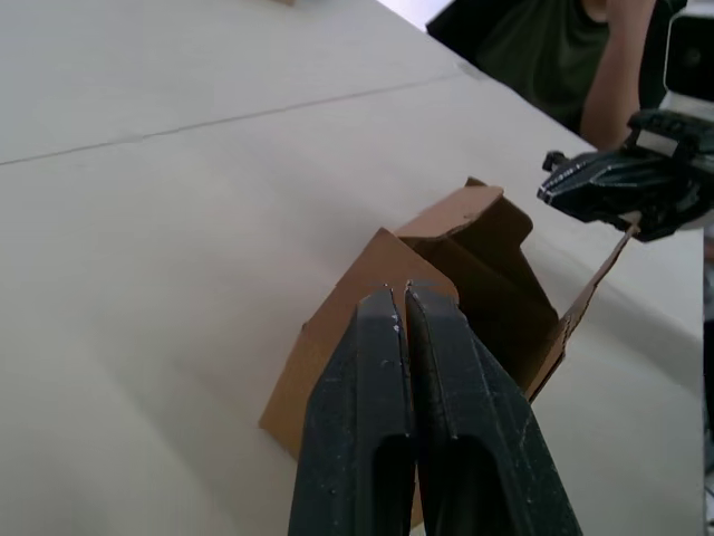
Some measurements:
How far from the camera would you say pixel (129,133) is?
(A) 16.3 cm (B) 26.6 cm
(B) 26.6 cm

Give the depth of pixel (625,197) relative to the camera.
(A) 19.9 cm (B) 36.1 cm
(A) 19.9 cm

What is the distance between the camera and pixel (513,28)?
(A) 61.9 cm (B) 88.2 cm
(B) 88.2 cm

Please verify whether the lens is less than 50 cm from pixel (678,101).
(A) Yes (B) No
(A) Yes

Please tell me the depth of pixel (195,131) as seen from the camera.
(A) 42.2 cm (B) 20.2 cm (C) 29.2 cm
(C) 29.2 cm

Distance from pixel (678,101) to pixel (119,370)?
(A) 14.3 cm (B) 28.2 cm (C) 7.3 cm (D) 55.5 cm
(B) 28.2 cm

